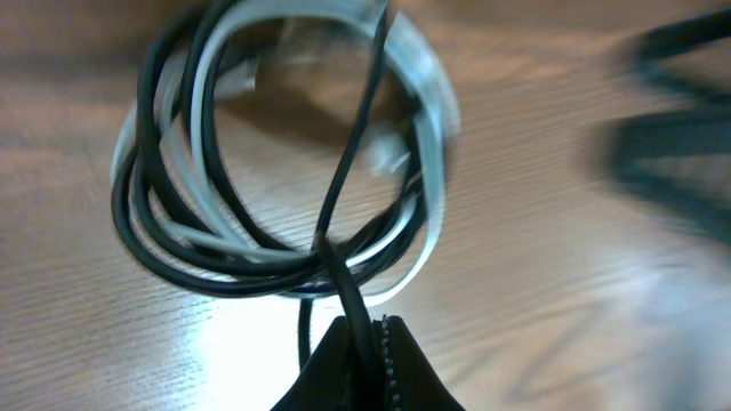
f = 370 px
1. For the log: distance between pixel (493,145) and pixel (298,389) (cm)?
From pixel (493,145) to pixel (298,389) it is 20.1cm.
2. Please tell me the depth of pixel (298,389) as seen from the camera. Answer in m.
The distance from the camera to pixel (298,389) is 0.061m.
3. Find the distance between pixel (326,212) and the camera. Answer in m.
Pixel (326,212) sits 0.194m from the camera.
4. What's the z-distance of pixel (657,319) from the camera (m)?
In camera coordinates, pixel (657,319) has a depth of 0.319m.
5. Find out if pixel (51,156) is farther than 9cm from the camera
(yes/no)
Yes
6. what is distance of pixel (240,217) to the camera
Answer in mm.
Seen from the camera, pixel (240,217) lies at a depth of 174mm.
